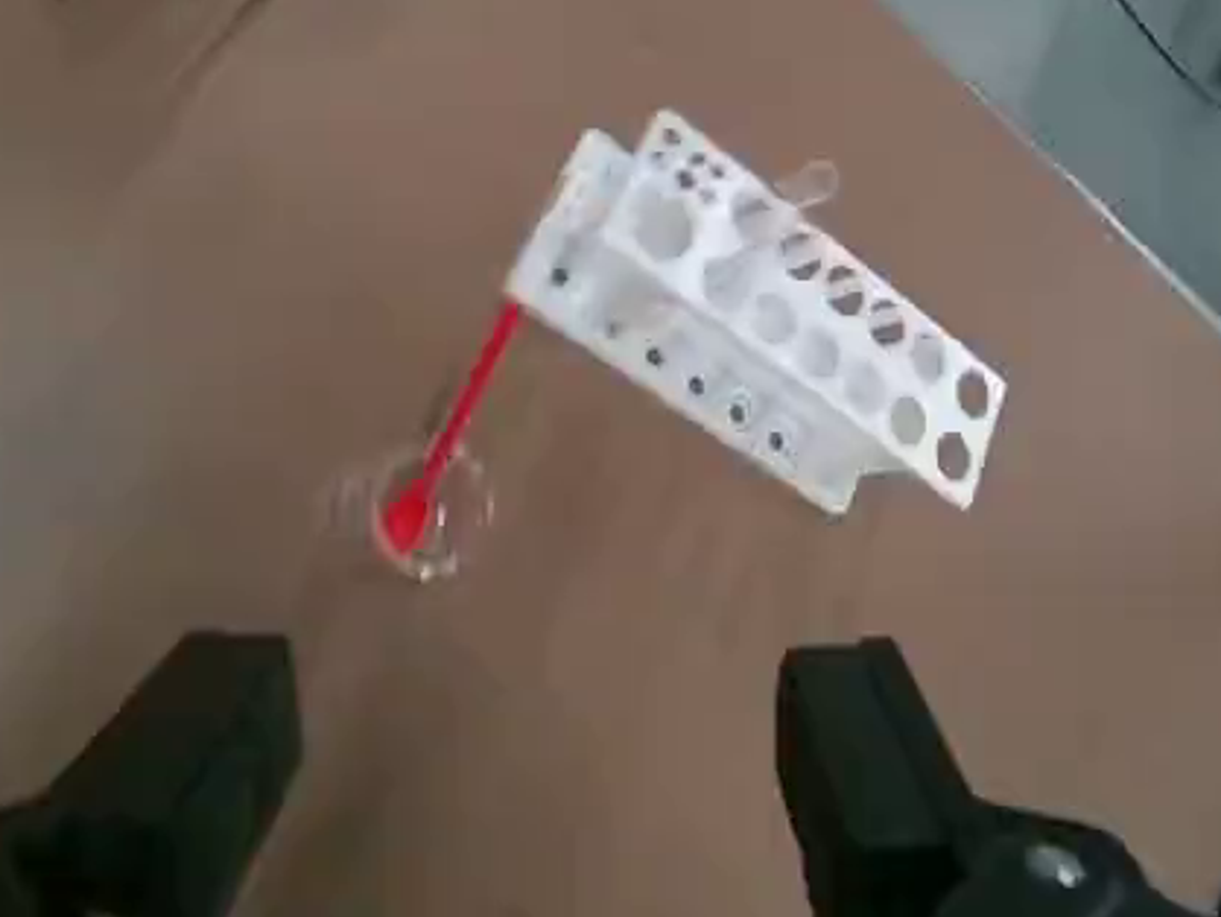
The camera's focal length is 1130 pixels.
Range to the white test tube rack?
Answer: Roughly 45.6 centimeters
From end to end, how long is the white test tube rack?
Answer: Roughly 23.8 centimeters
